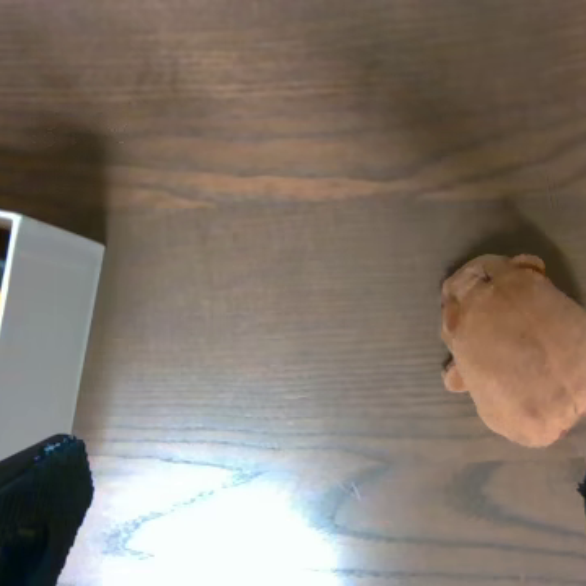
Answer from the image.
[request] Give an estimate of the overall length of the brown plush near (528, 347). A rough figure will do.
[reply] I'd say 0.11 m.
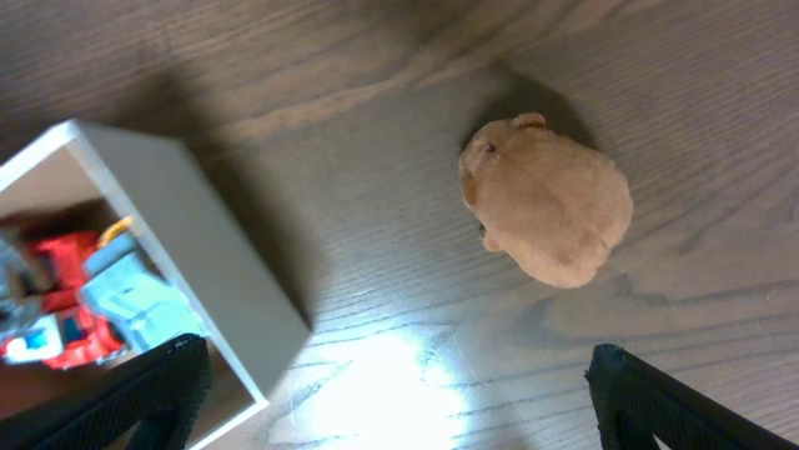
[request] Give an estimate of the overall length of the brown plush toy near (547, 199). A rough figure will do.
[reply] I'd say 0.11 m.
